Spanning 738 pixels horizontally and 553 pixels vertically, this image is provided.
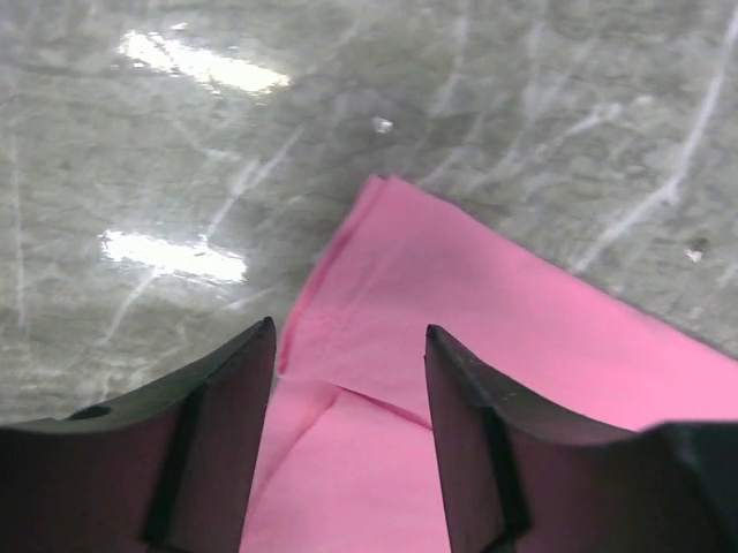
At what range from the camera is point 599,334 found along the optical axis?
0.785ft

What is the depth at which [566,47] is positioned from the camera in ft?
0.617

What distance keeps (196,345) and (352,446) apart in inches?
3.87

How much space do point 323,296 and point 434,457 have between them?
4.62 inches

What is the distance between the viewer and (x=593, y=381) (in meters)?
0.250

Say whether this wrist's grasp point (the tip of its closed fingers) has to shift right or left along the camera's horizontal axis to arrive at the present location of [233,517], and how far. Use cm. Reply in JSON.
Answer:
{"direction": "left", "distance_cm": 2.6}

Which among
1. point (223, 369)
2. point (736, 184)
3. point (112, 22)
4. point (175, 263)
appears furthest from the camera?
point (736, 184)

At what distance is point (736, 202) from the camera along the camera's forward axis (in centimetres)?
22.4

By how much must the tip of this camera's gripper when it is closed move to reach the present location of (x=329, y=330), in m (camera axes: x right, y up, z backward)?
(-0.012, -0.007, -0.068)

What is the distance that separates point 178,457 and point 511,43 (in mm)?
191

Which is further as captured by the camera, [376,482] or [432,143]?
[376,482]

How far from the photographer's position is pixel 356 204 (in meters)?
0.199

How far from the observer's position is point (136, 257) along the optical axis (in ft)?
0.638

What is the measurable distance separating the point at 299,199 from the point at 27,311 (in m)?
0.130

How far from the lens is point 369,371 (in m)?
0.228

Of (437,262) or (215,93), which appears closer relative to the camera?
(215,93)

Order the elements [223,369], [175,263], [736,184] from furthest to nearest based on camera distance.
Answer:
1. [736,184]
2. [175,263]
3. [223,369]

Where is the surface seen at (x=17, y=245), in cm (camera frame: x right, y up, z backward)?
(-14.6, 1.4, -18.6)

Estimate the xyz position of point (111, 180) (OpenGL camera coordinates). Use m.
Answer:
(-0.104, 0.040, -0.182)

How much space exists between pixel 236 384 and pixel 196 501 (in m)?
0.029

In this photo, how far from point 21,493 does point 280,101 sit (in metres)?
0.164

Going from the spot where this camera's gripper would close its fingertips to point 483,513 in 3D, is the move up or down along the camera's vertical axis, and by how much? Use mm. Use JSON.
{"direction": "down", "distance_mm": 22}

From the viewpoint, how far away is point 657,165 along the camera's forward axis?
8.34 inches

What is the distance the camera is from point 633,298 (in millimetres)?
236

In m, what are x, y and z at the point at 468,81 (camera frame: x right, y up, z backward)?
(0.042, 0.083, -0.188)

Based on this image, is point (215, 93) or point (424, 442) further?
point (424, 442)

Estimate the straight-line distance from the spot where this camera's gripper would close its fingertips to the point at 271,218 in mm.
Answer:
74
